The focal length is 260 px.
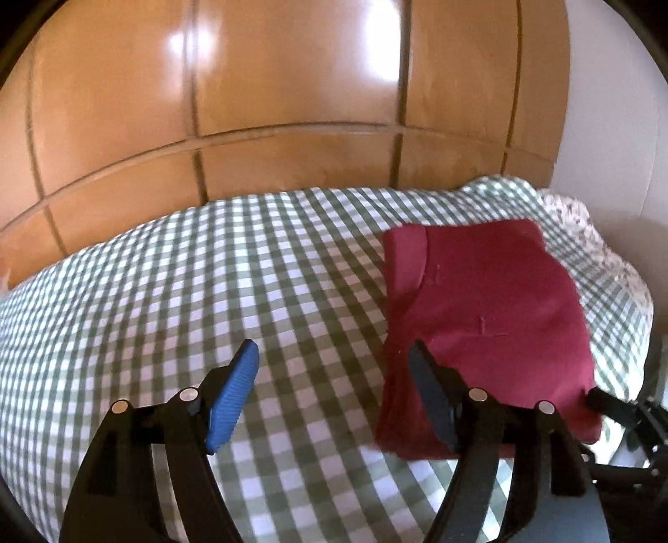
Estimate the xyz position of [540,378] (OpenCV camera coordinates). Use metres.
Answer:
(0.145, 0.069, 0.126)

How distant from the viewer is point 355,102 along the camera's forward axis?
380 millimetres

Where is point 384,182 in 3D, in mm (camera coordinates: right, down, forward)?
(108, -200, 504)

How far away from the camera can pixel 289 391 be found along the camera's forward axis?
0.590 feet

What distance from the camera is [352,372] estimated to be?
19.4 cm

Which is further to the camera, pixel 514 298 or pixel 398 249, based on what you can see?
pixel 398 249

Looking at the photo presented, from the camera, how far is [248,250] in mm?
321

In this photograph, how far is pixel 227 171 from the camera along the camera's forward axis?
402 millimetres

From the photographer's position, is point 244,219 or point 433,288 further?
point 244,219

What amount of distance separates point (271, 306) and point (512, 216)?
0.498 m

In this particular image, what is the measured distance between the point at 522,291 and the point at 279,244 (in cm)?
28.5

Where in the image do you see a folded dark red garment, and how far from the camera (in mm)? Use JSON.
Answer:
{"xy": [489, 317], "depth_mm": 169}

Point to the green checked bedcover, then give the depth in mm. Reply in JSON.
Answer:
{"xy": [208, 292], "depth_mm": 261}

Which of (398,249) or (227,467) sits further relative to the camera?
(398,249)

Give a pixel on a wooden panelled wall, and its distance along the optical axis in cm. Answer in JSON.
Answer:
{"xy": [292, 105], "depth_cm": 35.6}

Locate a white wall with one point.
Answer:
(606, 105)

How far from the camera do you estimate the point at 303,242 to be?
334 millimetres

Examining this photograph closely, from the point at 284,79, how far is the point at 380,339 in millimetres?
406

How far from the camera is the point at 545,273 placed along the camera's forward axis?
189mm

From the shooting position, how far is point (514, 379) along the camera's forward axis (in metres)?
0.131

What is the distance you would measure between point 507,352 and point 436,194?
0.389 metres
